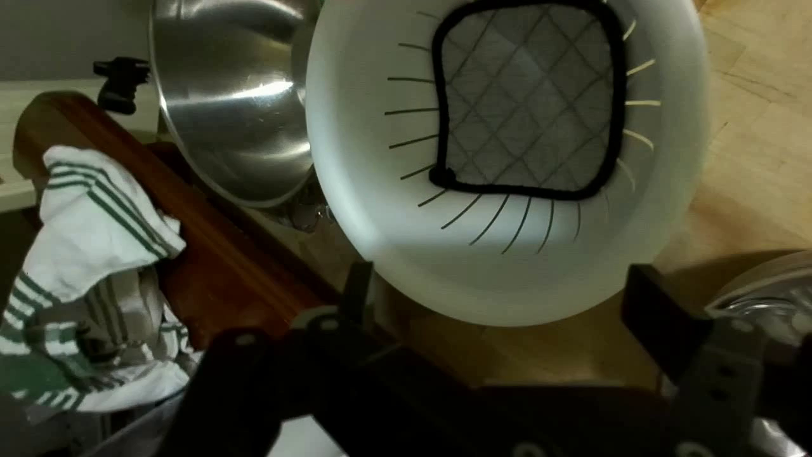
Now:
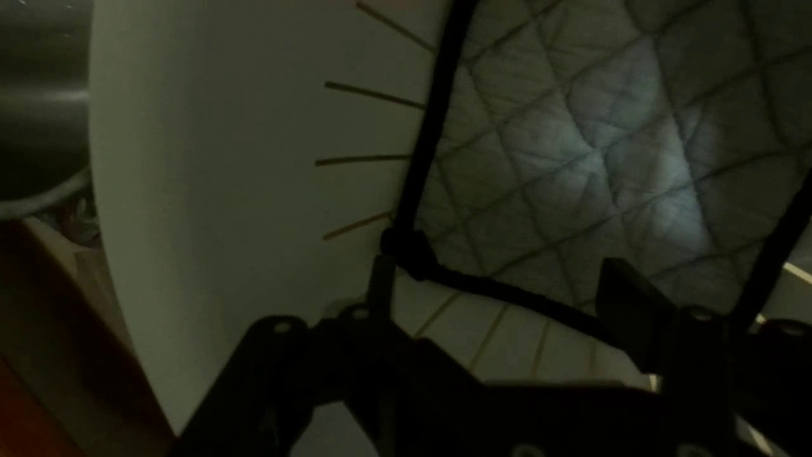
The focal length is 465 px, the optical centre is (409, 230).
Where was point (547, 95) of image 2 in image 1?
[488, 86]
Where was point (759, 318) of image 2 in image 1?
[618, 161]
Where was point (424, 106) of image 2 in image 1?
[437, 109]
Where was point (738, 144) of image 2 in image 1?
[578, 81]
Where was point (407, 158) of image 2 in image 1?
[437, 136]
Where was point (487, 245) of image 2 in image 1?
[486, 167]
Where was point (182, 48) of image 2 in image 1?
[331, 119]
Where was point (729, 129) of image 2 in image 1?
[572, 75]
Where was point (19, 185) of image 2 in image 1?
[282, 192]
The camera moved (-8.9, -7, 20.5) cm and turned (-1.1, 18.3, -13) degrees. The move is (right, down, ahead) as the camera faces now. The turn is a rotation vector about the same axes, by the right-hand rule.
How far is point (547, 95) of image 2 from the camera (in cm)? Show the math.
In image 1: (488, 86)
Lens distortion: small
Without the rotation = (488, 86) rotated by (1.1, -18.3, 13) degrees = (371, 83)
Disparity in x = 371 − 547 = -176 px
Pixels from centre = 371 − 409 = -38 px
Depth = (focal length × move right − pixels from centre × move ahead) ÷ disparity = (465 × (-8.9) − (-38) × 20.5) ÷ (-176) = (-4138.5 − (-779)) ÷ (-176) = -3359.5 ÷ (-176) = 19.1 cm
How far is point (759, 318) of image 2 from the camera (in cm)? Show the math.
In image 1: (618, 161)
Lens distortion: small
Without the rotation = (618, 161) rotated by (1.1, -18.3, 13) degrees = (468, 187)
Disparity in x = 468 − 759 = -291 px
Pixels from centre = 468 − 409 = 59 px
Depth = (focal length × move right − pixels from centre × move ahead) ÷ disparity = (465 × (-8.9) − 59 × 20.5) ÷ (-291) = (-4138.5 − 1209.5) ÷ (-291) = -5348 ÷ (-291) = 18.4 cm
